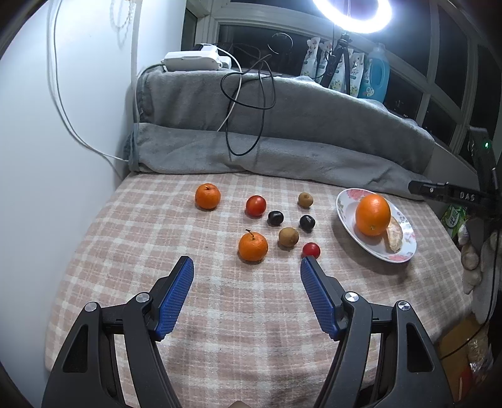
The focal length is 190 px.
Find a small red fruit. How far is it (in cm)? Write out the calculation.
Position in the image: (255, 204)
Opposite edges: (245, 206), (266, 206)
Size in pixels = 266 - 245 = 21 px
Physical size: about 3.1 cm
Depth = focal length * physical size / size in pixels = 190 * 3.1 / 21 = 28.0 cm
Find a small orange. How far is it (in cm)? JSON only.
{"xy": [373, 210], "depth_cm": 25.0}
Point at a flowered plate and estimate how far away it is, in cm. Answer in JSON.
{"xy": [347, 200], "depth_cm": 32.3}
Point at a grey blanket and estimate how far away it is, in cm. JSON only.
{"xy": [323, 135], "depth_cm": 38.8}
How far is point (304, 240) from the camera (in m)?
0.275
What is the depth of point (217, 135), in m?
0.374
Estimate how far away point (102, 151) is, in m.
0.271
